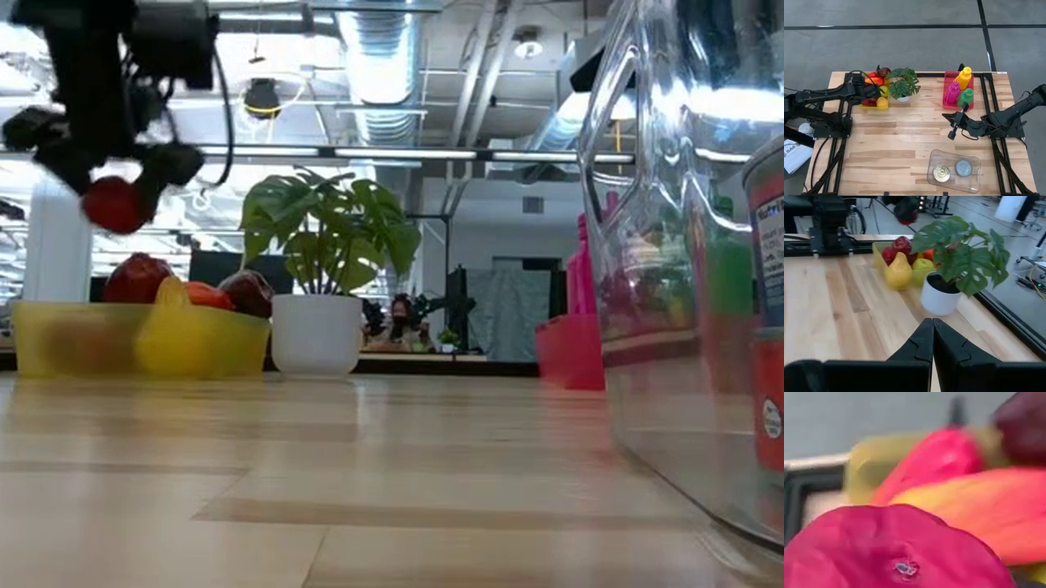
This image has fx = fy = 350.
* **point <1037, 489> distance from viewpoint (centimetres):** 20.6
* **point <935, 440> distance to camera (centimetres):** 26.2
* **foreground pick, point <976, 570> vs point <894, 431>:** point <976, 570>
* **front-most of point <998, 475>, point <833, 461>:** point <998, 475>
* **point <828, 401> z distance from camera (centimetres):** 172.9
